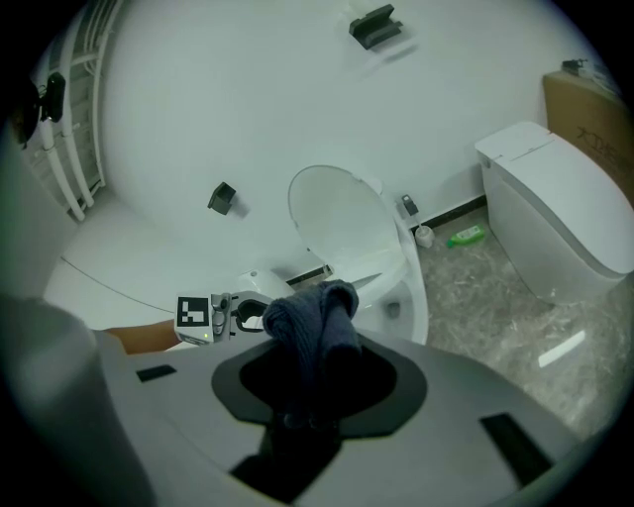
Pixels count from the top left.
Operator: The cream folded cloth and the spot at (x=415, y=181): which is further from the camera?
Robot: I can't spot any cream folded cloth.
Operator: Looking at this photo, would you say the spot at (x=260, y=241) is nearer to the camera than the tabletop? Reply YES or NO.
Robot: I can't spot any tabletop.
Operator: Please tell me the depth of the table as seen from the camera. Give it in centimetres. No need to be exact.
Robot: I can't spot any table.
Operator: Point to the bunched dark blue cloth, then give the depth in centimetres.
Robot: (x=313, y=322), 9 centimeters
